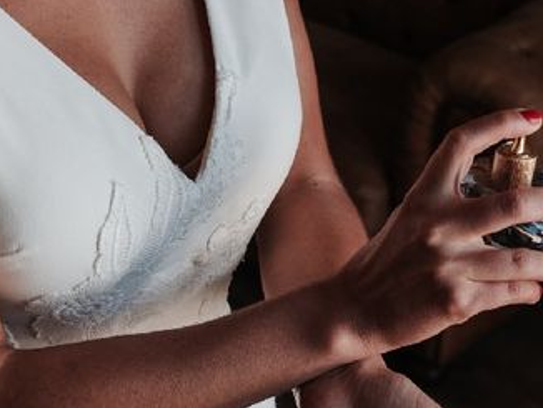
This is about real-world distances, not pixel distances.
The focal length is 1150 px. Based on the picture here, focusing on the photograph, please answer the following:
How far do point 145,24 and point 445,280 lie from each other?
52 centimetres

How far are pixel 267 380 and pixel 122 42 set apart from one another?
0.43 m

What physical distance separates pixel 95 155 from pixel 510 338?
208 cm

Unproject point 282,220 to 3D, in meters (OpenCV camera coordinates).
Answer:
(0.01, 0.02, 1.17)

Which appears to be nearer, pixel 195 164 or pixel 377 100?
pixel 195 164

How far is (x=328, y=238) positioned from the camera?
1.13 meters

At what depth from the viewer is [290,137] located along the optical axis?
112cm

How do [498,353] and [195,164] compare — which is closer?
[195,164]

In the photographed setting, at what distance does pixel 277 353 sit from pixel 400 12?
2.49 metres

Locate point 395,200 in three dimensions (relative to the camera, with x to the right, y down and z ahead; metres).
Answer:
(0.28, -0.01, 2.55)

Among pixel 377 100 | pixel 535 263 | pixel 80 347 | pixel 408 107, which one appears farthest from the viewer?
pixel 377 100

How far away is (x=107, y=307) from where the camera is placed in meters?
1.04

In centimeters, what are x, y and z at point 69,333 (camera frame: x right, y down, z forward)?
(-18, 12, 105)

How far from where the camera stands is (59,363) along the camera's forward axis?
829 mm

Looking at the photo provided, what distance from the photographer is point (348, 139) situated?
266 cm

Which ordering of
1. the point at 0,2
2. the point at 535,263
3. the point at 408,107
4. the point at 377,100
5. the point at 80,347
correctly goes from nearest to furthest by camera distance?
the point at 535,263
the point at 80,347
the point at 0,2
the point at 408,107
the point at 377,100

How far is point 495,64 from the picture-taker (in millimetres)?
2322

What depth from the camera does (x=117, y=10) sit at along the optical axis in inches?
43.5

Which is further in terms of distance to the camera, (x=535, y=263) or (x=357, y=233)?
(x=357, y=233)

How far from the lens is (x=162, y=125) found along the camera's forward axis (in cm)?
109

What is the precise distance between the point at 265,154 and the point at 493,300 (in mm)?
414

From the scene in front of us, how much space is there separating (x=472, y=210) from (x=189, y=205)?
0.41 meters

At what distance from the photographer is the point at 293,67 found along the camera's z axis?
114cm
